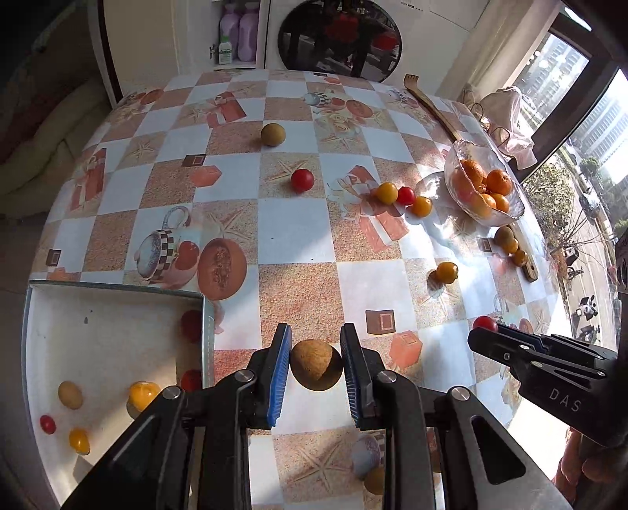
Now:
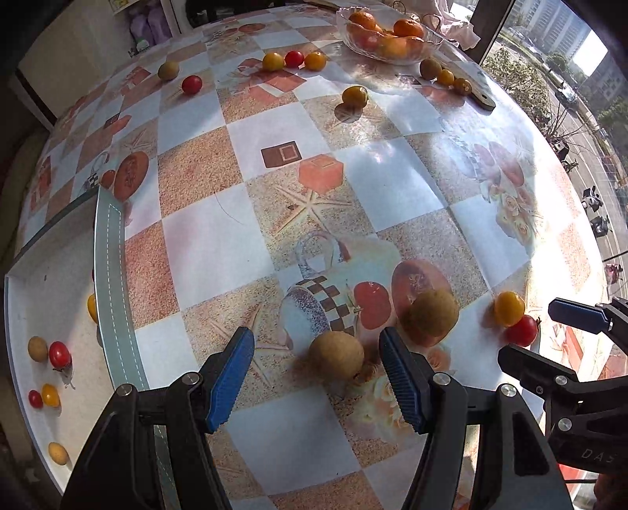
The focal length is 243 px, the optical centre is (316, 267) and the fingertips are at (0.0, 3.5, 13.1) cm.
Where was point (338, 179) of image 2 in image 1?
[415, 357]
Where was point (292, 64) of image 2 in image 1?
[402, 200]
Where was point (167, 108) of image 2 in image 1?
[268, 192]
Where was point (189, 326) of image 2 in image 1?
[278, 447]
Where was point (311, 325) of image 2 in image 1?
[370, 458]
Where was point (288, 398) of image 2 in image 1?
[339, 497]
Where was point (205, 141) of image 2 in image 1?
[314, 275]
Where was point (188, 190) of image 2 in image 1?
[294, 329]
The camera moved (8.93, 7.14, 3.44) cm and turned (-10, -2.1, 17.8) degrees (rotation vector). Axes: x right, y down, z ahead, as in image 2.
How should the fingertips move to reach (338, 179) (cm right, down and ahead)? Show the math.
Same point in image 1: (415, 357)
Lens distortion: too large to triangulate
Depth by eye ≈ 15.1 cm
Right of the camera ≈ 1.4 cm
Down from the camera ≈ -5.8 cm
From the fingertips = (right, down, depth) - fingertips = (1.4, -5.8, 15.1) - (0.0, 3.5, 13.1) = (1.4, -9.3, 2.0) cm
Would the fingertips close on that exact spot? no
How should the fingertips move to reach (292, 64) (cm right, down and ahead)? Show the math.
Same point in image 1: (402, 200)
Lens distortion: too large to triangulate
Depth by eye ≈ 17.7 cm
Right of the camera ≈ -2.3 cm
Down from the camera ≈ -20.2 cm
From the fingertips = (right, down, depth) - fingertips = (-2.3, -20.2, 17.7) - (0.0, 3.5, 13.1) = (-2.3, -23.7, 4.6) cm
Would the fingertips close on that exact spot? no
